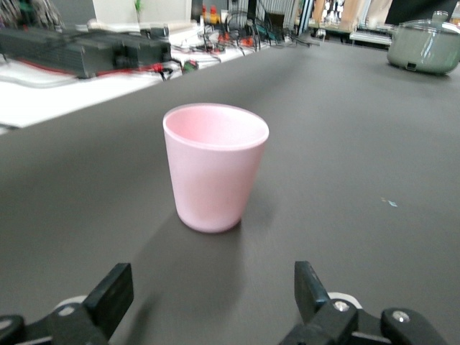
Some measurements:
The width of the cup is 6.5 cm.
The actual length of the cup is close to 10.1 cm.
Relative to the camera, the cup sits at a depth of 17.5 cm.
